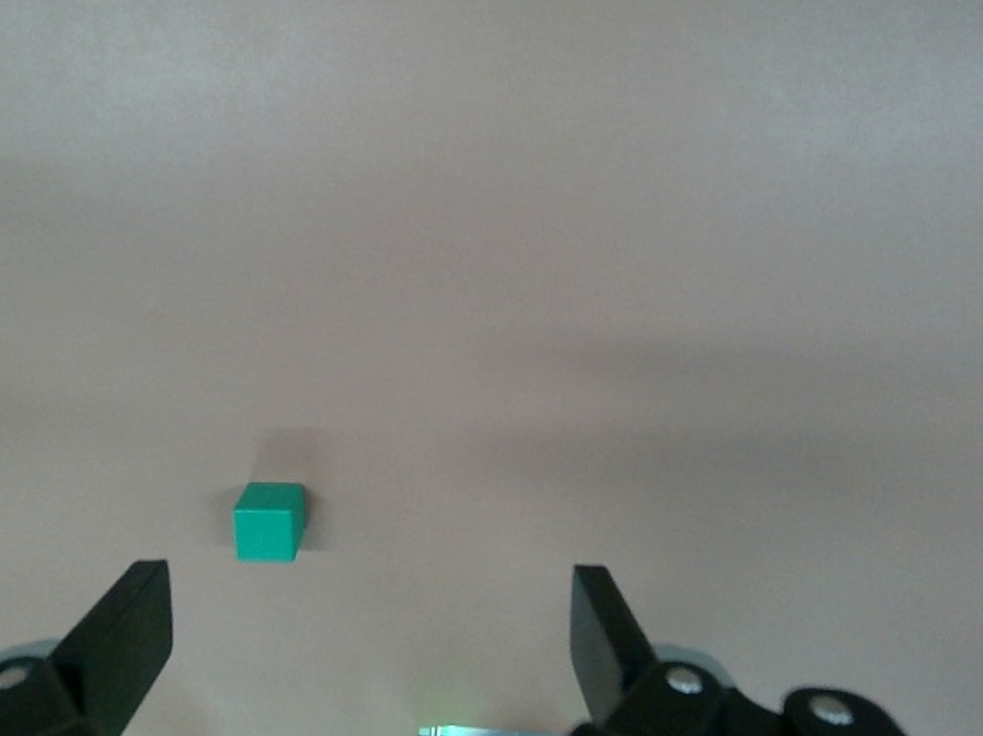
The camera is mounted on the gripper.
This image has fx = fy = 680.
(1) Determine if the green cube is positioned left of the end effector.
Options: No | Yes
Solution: Yes
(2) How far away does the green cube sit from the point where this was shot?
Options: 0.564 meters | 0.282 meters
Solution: 0.564 meters
